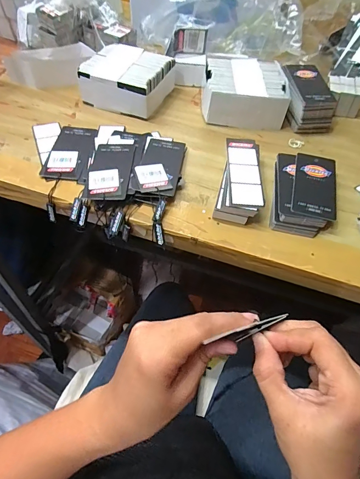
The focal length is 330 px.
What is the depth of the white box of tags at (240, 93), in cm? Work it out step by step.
Edges: (201, 93), (290, 93)
Real size: about 13.5 cm
Apparent size = 290 - 201 = 89 px
Depth = focal length * real size / apparent size = 330 * 13.5 / 89 = 50.1 cm
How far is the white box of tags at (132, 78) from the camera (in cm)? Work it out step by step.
Edges: (77, 82), (174, 82)
Real size: about 14.8 cm
Apparent size = 174 - 77 = 97 px
Depth = focal length * real size / apparent size = 330 * 14.8 / 97 = 50.4 cm
